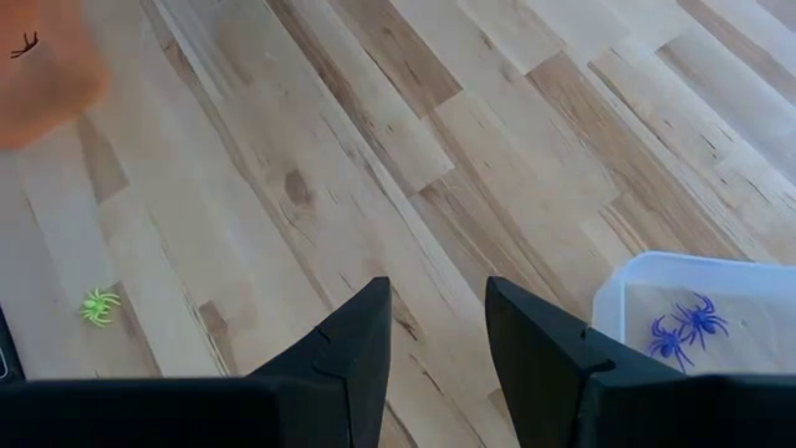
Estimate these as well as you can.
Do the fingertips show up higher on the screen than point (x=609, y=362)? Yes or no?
yes
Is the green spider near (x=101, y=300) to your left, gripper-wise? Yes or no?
yes
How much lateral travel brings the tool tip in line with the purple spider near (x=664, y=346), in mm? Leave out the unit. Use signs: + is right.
156
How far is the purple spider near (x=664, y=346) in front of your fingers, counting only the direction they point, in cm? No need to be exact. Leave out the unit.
12
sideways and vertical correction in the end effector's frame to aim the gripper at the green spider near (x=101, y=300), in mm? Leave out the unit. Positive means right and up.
[-251, -110]
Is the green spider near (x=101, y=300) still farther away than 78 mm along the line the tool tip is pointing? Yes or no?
yes
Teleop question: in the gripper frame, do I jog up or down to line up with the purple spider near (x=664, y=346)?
down
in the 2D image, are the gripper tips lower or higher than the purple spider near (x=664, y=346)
higher
